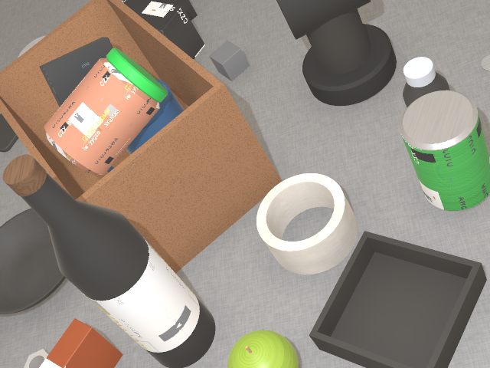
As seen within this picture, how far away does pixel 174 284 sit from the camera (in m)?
0.762

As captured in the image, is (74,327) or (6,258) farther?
(6,258)

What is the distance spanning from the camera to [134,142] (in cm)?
93.5

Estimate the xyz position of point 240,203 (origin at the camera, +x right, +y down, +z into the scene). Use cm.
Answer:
(-0.6, 2.2, 89.8)

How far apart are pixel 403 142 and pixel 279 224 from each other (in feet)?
0.554

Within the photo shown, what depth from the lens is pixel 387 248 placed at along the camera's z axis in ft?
2.576

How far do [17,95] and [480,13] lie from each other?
0.590m

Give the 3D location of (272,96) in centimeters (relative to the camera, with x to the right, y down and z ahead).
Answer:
(3.5, -11.4, 101.5)

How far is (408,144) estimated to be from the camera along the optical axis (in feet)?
2.438

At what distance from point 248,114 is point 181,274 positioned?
0.781 feet

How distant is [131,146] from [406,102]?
33.6cm

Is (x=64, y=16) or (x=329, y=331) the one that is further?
(x=64, y=16)

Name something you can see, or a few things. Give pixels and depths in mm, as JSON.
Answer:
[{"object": "can", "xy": [447, 149], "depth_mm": 722}]

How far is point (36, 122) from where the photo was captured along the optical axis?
1.037 m

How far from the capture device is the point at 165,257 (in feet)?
2.881

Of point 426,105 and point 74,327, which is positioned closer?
point 426,105

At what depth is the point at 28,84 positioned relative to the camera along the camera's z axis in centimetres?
100.4

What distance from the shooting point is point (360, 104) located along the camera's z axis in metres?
0.943
